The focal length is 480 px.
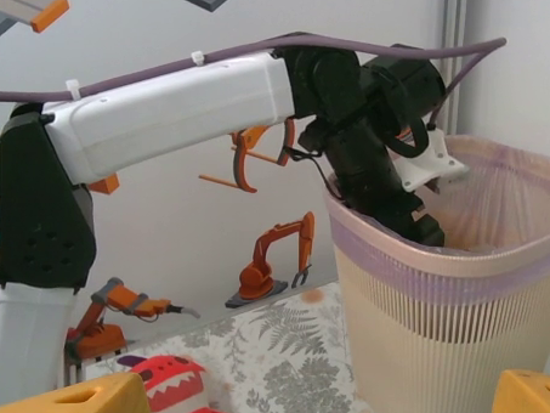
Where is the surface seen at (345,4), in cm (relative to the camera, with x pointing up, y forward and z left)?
(31.2, 74.0, -11.0)

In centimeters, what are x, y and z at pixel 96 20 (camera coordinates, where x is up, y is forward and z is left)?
(23.8, 63.7, 22.6)

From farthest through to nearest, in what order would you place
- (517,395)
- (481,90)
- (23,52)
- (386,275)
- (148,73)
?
(481,90) > (23,52) > (386,275) > (148,73) > (517,395)

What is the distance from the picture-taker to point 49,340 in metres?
0.40

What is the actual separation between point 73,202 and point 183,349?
1.493 ft

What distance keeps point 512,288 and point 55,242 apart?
37.3 cm

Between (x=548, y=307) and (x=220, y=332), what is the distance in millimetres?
497

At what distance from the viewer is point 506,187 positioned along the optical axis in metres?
0.57

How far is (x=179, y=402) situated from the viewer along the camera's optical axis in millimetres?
557

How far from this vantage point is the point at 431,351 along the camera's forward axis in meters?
0.43

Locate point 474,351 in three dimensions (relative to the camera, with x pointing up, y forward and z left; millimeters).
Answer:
(-138, 434, -189)

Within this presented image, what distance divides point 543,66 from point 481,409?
530mm

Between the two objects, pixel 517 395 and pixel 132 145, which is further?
pixel 132 145

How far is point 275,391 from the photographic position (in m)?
0.65

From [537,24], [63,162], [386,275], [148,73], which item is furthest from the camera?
[537,24]

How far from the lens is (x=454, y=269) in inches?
14.91

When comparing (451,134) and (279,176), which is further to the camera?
(451,134)

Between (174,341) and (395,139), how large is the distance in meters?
0.51

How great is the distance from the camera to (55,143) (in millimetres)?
347

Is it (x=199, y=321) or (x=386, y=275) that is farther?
(x=199, y=321)

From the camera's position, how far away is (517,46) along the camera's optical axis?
2.464 ft

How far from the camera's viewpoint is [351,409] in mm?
609

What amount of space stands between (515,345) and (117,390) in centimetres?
46.6
